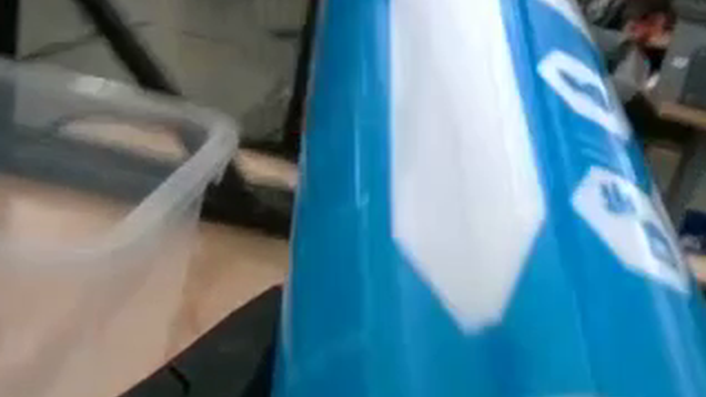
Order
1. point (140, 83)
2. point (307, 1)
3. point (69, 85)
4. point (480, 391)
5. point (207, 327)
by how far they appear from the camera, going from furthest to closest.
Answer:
point (307, 1)
point (140, 83)
point (207, 327)
point (69, 85)
point (480, 391)

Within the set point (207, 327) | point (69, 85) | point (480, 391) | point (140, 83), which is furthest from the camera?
point (140, 83)

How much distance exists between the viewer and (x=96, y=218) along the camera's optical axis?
0.414m

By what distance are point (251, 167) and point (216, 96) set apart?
259.9cm

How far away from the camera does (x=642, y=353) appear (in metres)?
0.062

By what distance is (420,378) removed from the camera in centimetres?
6.3

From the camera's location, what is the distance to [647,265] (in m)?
0.071

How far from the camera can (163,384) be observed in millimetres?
71

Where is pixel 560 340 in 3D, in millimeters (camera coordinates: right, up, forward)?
(18, -13, 63)

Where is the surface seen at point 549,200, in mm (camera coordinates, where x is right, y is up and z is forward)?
(21, 0, 74)

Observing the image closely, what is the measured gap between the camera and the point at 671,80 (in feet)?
6.675

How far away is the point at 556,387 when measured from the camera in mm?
60

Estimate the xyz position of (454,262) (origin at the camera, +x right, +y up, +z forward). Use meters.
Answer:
(0.010, -0.006, 0.070)

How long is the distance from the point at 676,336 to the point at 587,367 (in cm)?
1.1

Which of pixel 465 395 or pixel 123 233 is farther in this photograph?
pixel 123 233

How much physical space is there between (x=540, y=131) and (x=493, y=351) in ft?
0.100

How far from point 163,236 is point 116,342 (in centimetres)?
5.9

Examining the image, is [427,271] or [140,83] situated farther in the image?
[140,83]

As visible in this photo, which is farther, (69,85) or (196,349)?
(69,85)

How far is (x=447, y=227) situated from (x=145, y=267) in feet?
0.849

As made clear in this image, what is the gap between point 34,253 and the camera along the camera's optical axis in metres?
0.241

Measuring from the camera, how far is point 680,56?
200.6cm

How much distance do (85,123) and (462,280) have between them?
0.369 meters
